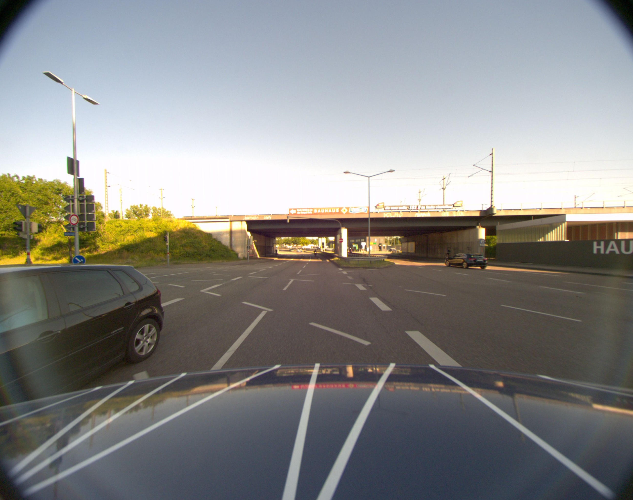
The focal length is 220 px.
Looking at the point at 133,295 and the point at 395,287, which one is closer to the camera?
the point at 133,295

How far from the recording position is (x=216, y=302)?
24.2ft

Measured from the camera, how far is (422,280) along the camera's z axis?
12182mm

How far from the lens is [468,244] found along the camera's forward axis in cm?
3418

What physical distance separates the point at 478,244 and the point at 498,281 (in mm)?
24236

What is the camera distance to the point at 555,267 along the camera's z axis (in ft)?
68.5

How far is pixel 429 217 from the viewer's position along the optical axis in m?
33.8

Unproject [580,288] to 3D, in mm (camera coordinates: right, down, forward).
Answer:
(11977, 1654, 10119)

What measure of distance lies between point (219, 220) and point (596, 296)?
3836 centimetres

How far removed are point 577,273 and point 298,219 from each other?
29223 mm

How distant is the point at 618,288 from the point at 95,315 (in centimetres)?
1832

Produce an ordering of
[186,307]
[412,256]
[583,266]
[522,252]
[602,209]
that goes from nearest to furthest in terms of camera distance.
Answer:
[186,307] < [583,266] < [522,252] < [602,209] < [412,256]

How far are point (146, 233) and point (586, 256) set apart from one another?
49880 millimetres

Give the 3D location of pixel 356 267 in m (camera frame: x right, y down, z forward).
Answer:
(3.19, 1.27, 18.25)

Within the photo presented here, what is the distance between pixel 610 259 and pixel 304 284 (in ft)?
83.6

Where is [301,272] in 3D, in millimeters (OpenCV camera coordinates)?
(-1198, 1500, 16997)

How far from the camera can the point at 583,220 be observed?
21204 millimetres

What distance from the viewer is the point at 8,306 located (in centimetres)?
198

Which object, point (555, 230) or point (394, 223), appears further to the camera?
point (394, 223)

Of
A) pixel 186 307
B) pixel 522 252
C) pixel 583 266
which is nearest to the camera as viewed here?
pixel 186 307

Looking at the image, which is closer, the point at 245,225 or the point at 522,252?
the point at 522,252

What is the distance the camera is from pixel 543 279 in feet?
44.6

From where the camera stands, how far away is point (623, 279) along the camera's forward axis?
1410 cm
